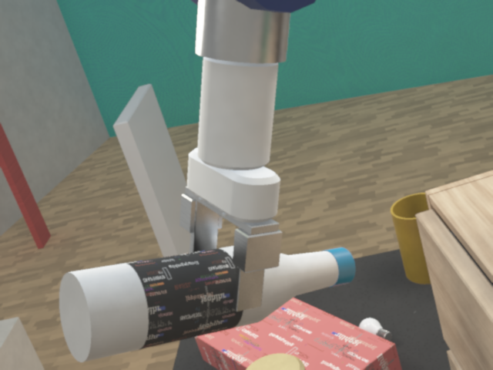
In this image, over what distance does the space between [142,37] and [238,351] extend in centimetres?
386.0

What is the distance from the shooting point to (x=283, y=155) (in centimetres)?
387.4

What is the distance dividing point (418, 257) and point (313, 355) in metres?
0.216

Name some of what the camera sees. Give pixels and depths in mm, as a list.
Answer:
- bottle [179, 297]: 524 mm

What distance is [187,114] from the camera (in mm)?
4749

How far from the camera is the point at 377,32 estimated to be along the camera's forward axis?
162.62 inches

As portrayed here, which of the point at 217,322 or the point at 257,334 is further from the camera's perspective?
the point at 257,334

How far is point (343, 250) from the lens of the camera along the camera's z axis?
629mm

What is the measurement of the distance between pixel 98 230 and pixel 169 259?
10.589 ft

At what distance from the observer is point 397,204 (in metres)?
1.038

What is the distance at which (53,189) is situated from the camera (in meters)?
4.426

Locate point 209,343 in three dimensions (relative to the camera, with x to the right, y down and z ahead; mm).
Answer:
(-47, 199, 972)

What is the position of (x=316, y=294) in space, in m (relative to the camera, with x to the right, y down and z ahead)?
(0.098, 0.153, 1.078)

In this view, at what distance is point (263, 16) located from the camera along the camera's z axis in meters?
0.489

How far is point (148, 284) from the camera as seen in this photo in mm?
517

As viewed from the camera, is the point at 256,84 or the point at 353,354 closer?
the point at 256,84

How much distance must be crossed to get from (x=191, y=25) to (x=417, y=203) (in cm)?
358.2

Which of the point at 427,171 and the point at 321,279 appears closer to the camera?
the point at 321,279
